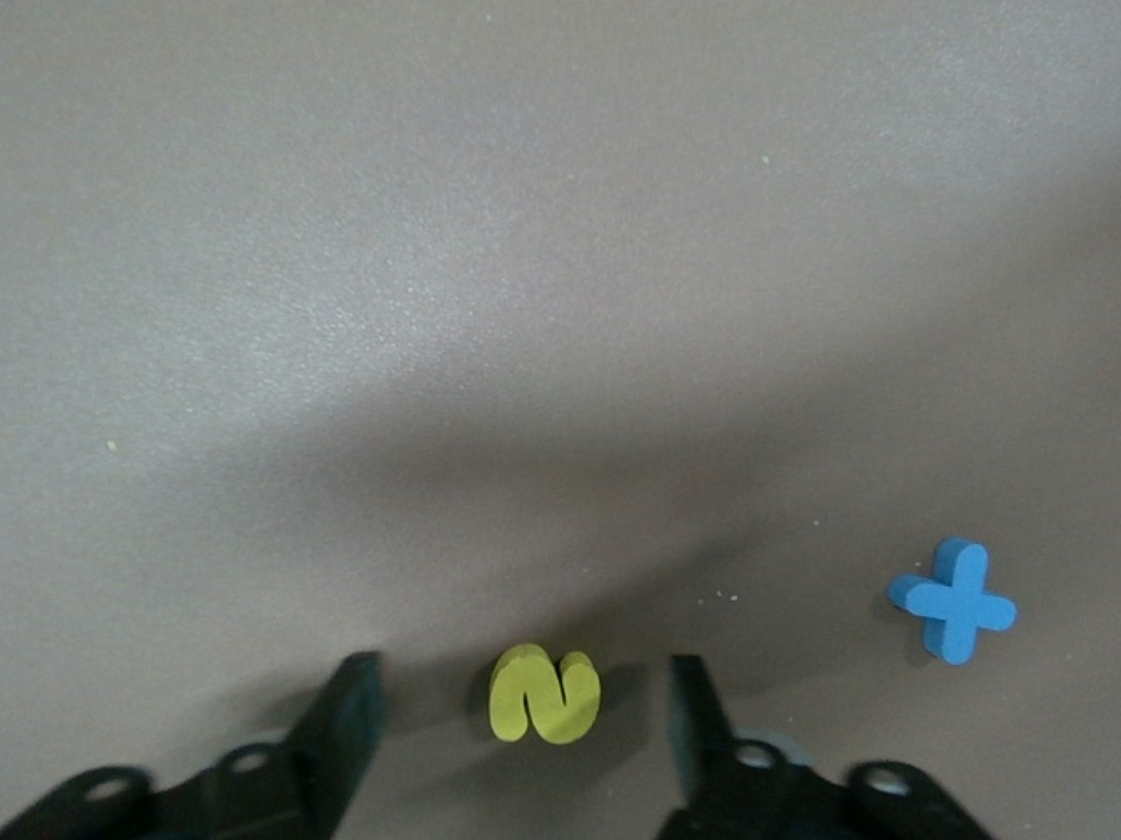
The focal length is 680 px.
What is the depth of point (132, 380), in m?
0.140
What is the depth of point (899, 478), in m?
0.167
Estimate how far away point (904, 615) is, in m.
0.170
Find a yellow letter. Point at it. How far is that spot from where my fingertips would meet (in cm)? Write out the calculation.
Where the fingertips would meet: pixel (523, 684), depth ≈ 16.4 cm
Yellow letter: pixel (563, 704), depth ≈ 15.1 cm
Ahead = object depth - fingertip depth = 15.1 - 16.4 = -1.3 cm
Right of the fingertips ≈ 1.0 cm
Down from the fingertips ≈ -0.1 cm
Total distance = √(ahead² + right² + down²) = √((-1.3)² + 1.0² + (-0.1)²) = 1.6 cm
